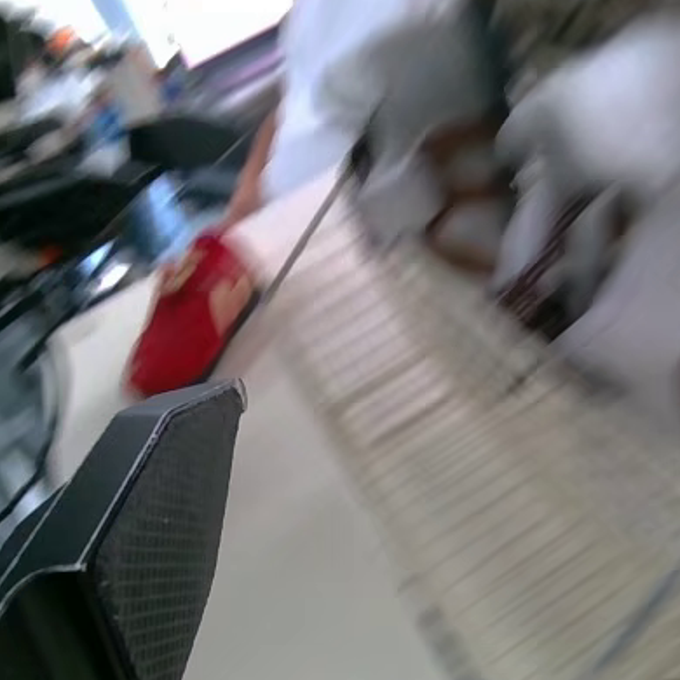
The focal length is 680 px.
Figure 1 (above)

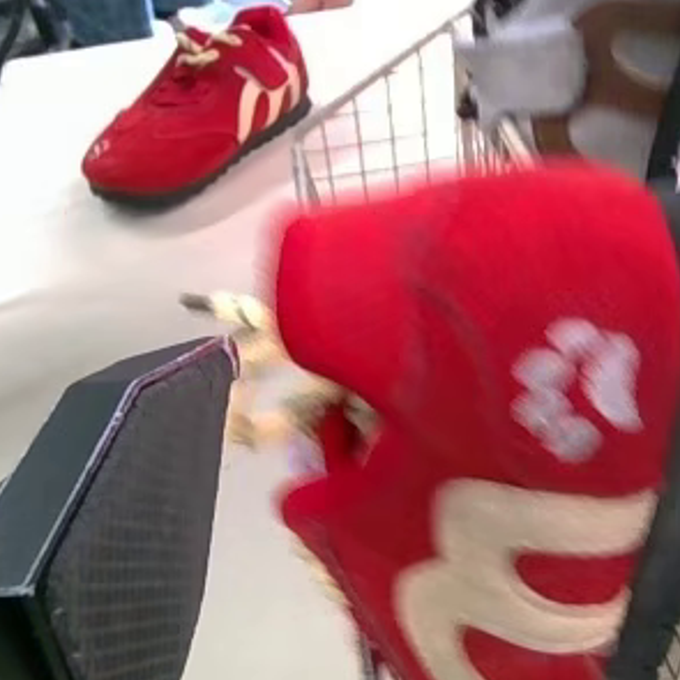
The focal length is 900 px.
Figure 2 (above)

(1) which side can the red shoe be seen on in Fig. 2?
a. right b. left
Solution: b
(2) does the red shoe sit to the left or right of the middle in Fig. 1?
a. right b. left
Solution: b
